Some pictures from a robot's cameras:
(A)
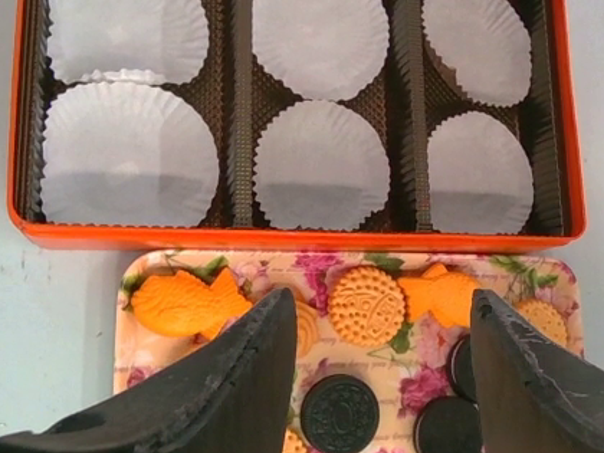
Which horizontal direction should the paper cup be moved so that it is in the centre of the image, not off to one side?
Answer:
right
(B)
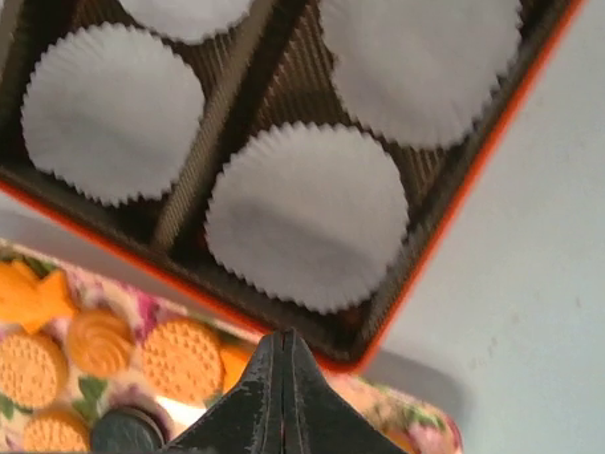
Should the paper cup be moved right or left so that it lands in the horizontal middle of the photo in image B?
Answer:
right
